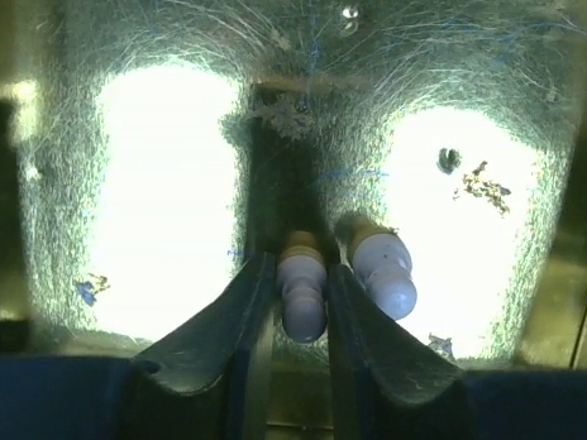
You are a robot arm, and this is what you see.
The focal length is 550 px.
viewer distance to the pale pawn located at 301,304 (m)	0.13
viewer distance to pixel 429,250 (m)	0.15
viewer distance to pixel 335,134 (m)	0.14
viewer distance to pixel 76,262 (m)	0.15
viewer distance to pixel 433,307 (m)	0.16
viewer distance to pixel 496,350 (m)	0.16
